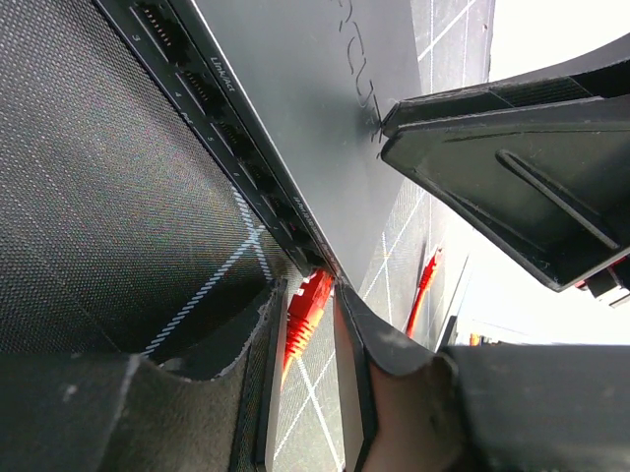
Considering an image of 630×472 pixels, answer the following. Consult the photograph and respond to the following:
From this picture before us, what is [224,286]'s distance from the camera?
0.127m

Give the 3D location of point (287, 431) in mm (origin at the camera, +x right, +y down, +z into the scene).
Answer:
(-14, 95, 188)

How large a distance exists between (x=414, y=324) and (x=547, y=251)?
0.246 m

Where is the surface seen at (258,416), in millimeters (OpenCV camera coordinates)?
(-13, 42, 89)

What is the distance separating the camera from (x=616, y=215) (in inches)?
4.94

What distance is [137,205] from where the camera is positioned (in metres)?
0.092

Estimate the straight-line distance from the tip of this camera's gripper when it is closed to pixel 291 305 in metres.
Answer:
0.010

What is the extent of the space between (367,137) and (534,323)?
2.486 feet

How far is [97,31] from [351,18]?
0.227 ft

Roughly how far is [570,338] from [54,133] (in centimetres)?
85.0

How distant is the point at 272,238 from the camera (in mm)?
145

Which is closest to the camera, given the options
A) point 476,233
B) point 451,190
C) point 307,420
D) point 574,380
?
point 574,380

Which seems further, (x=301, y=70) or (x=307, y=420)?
(x=307, y=420)

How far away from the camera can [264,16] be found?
81mm

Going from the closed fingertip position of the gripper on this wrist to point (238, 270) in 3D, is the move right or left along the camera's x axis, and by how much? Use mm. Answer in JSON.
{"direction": "left", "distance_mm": 23}

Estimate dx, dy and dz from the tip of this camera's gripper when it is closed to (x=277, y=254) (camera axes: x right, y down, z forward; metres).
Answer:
(-0.012, -0.012, 0.000)

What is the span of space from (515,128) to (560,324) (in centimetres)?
74.9

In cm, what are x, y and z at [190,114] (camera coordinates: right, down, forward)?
(-3.1, -3.1, 9.5)

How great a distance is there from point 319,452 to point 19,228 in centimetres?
21.3

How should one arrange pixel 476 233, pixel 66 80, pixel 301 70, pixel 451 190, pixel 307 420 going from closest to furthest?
pixel 66 80 < pixel 301 70 < pixel 451 190 < pixel 307 420 < pixel 476 233

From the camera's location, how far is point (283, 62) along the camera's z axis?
9.0cm

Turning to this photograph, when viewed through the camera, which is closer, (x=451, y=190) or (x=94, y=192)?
(x=94, y=192)

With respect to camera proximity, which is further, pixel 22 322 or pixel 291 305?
pixel 291 305

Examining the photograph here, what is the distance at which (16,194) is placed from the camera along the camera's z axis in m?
0.070

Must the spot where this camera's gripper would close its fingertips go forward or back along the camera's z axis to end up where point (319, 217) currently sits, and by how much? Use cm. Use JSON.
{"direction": "back", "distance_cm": 2.8}

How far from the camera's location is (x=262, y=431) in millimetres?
95

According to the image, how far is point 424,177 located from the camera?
0.132m
